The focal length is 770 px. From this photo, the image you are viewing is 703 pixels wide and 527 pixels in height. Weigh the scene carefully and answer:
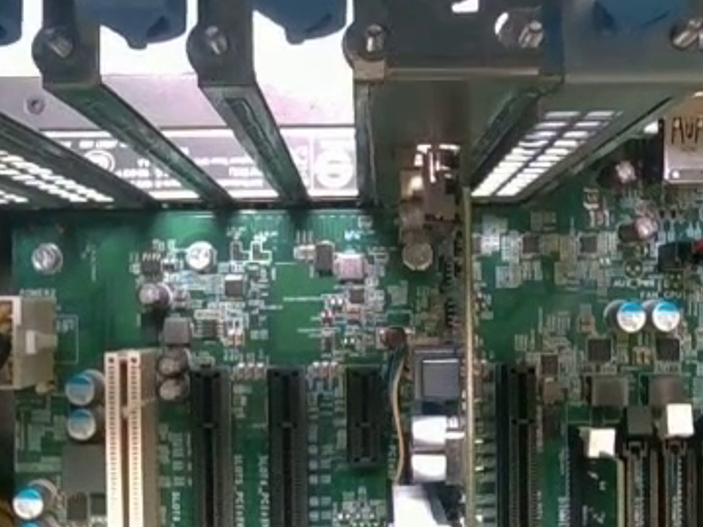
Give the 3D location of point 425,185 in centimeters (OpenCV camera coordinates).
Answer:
(1.5, -1.6, 16.0)

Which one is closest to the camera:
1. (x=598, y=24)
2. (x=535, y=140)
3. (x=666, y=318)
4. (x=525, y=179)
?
(x=598, y=24)

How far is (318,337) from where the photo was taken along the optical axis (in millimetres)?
209

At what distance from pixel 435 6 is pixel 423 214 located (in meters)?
0.07

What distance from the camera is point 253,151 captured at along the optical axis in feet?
0.48

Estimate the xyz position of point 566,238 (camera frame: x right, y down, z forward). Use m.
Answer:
(0.059, -0.007, 0.210)

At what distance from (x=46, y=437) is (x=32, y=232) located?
0.06 m

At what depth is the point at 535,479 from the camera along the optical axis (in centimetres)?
20.4

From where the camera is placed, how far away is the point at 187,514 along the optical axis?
206mm

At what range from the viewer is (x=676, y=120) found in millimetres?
195

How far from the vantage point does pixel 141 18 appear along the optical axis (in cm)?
9.4

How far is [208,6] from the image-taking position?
0.10 metres

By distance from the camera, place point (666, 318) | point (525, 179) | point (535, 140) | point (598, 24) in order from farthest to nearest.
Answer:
point (666, 318)
point (525, 179)
point (535, 140)
point (598, 24)

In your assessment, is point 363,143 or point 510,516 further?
point 510,516

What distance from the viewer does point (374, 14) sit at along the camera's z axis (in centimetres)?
10.1

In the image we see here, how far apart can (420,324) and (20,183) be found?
10.5 centimetres

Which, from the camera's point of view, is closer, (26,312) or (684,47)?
(684,47)

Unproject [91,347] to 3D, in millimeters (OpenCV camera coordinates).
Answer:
(-71, 23, 210)

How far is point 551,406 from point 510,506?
0.096 feet

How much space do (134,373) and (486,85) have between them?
0.13 meters

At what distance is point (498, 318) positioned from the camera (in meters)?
0.21

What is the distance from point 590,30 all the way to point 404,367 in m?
0.12

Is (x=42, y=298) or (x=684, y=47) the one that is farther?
(x=42, y=298)
